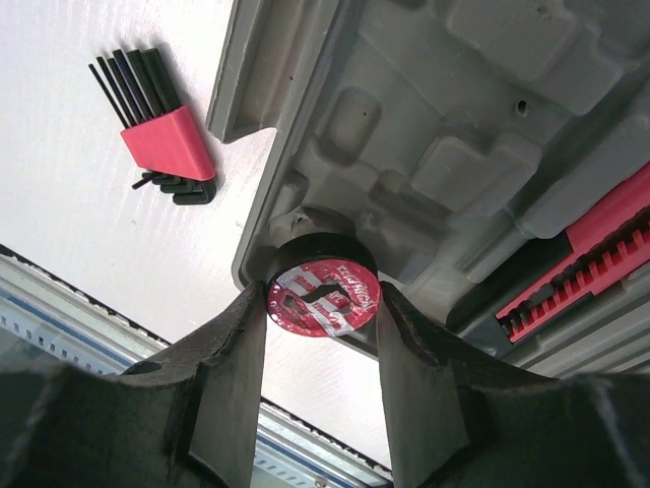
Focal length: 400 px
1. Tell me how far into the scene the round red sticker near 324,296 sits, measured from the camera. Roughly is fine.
13 centimetres
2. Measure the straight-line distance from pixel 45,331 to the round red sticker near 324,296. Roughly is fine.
29 centimetres
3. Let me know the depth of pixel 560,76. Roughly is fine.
9 centimetres
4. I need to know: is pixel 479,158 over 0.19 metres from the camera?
no
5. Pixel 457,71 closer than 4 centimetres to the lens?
no
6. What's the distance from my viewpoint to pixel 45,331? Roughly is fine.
31 centimetres
